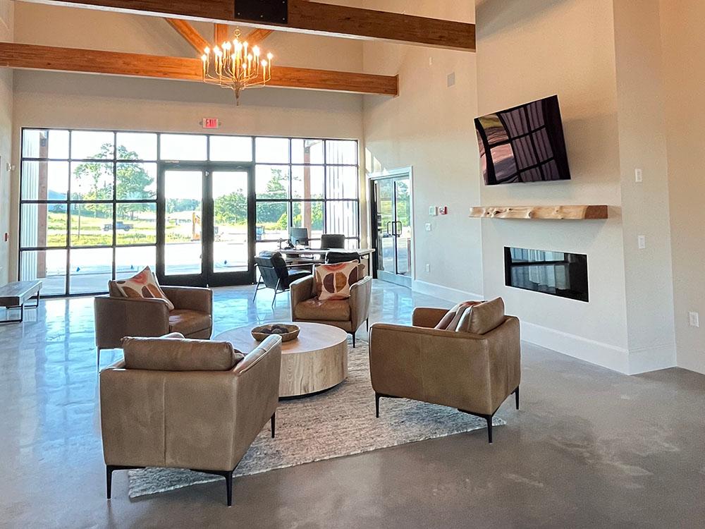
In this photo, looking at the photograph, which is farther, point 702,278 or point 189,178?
point 189,178

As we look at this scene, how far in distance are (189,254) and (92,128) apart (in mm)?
2925

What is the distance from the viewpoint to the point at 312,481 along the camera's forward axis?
2.49 metres

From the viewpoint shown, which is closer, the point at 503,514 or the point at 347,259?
the point at 503,514

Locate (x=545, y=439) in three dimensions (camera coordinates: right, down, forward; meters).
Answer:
(1.18, 1.07, 2.90)

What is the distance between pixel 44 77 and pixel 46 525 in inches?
349

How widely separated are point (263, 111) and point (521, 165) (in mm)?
6617

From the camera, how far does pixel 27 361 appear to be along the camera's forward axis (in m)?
4.67

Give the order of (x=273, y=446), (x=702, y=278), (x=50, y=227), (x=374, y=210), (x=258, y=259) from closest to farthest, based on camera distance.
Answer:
(x=273, y=446) < (x=702, y=278) < (x=258, y=259) < (x=50, y=227) < (x=374, y=210)

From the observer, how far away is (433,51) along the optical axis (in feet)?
25.9

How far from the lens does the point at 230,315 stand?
6.86 meters

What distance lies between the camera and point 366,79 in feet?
29.5

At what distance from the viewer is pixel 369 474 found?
8.38ft

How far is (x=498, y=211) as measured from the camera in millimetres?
5246

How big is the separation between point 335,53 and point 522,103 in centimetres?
637

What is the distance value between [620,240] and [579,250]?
1.47ft

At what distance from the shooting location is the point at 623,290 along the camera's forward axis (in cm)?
407

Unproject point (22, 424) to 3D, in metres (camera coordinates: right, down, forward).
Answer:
(-2.24, 1.09, 3.22)

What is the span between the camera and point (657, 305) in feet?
13.9

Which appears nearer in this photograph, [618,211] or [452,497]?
[452,497]

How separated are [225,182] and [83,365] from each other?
19.7ft

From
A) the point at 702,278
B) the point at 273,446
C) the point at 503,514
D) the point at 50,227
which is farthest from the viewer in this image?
the point at 50,227

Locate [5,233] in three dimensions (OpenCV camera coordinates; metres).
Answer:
(-5.98, -0.53, 8.17)
